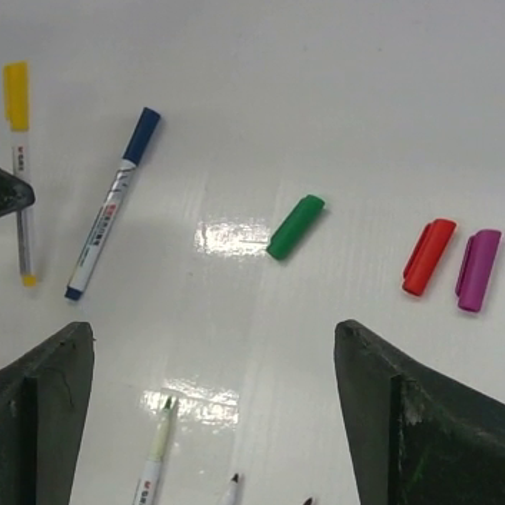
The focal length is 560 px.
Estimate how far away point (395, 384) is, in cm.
10.1
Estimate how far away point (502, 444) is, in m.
0.069
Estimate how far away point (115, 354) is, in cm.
34.5
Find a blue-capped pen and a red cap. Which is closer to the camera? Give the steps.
Blue-capped pen: pixel (148, 119), depth ~ 37.9 cm
Red cap: pixel (438, 231), depth ~ 28.8 cm
Comparison: 28.8 < 37.9
Closer: red cap
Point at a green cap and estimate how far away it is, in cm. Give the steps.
Position in the image: (308, 209)
Opposite edges: (271, 256), (317, 197)
Size in pixels = sqrt((317 - 271)**2 + (256 - 197)**2) = 75 px
Real size ~ 4.2 cm
Distance from the camera = focal length * real size / size in pixels = 560 * 4.2 / 75 = 31.4 cm
